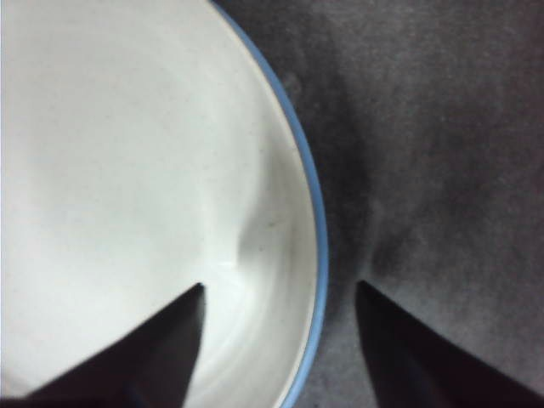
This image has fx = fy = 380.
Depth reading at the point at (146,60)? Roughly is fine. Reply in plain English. Depth: 0.15 meters.
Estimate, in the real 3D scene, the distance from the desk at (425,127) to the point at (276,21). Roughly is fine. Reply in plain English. Around 0.06 meters, point to point.
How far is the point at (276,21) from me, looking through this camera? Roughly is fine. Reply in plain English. Approximately 0.14 meters.
